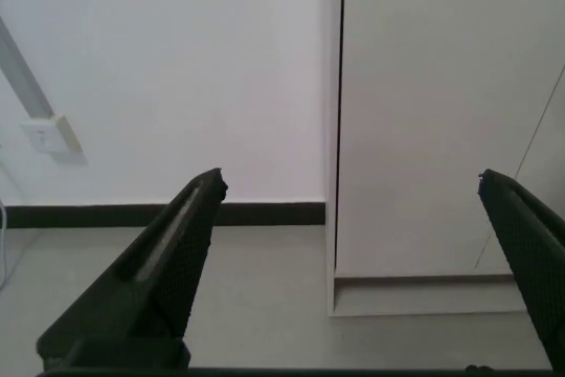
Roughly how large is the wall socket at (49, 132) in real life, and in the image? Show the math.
True size ≈ 6.2 cm
Opposite edges: (47, 118), (53, 152)
Size in the image = √((53 - 47)² + (152 - 118)²) = 35 px
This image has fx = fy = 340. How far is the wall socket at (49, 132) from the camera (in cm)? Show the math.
Depth = focal length × true size / size in the image = 340 × 6.2 / 35 = 60.2 cm
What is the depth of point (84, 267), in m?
0.670
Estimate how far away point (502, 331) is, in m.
0.601
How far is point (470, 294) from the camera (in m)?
0.639
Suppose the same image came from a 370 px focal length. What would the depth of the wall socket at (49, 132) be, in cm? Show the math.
Depth = focal length × true size / size in the image = 370 × 6.2 / 35 = 65.5 cm
